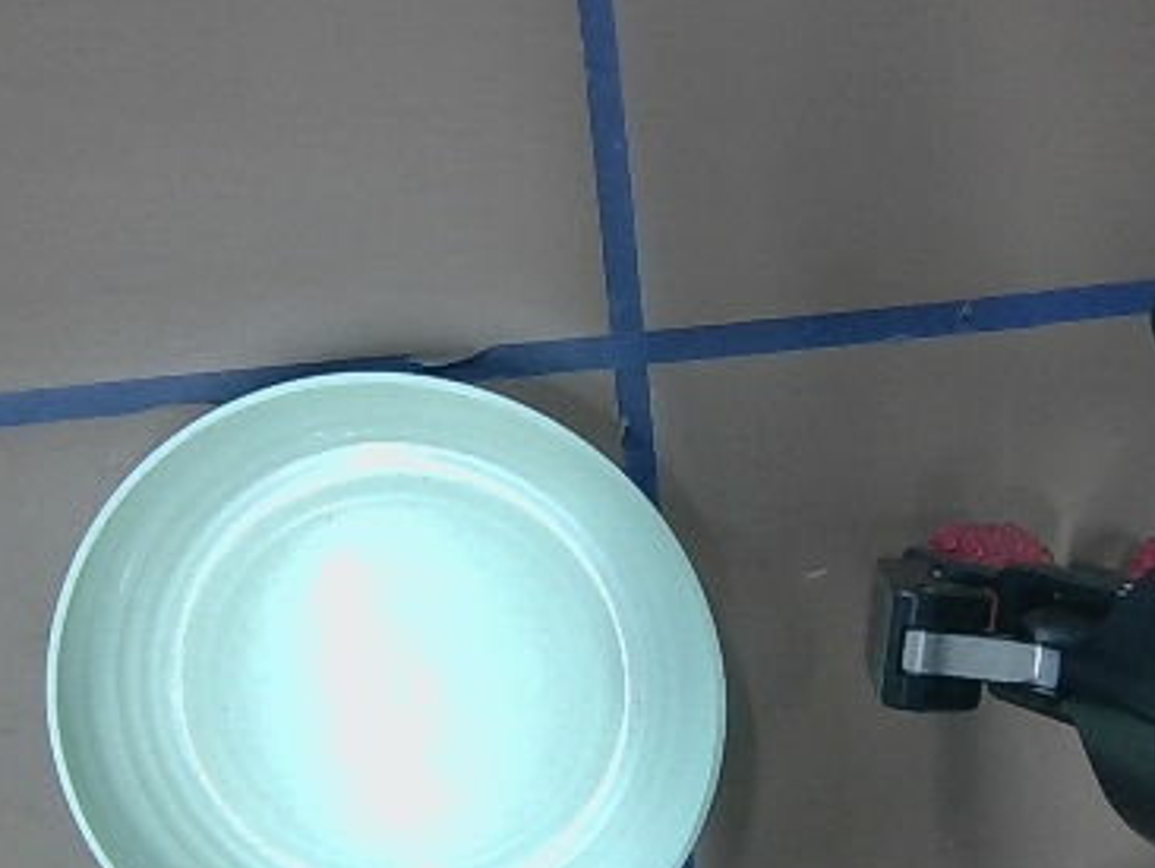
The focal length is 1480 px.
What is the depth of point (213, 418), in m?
0.416
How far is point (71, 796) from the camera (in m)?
0.435
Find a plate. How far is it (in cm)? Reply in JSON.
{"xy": [383, 667], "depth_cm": 45.1}
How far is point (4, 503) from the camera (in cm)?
44.1
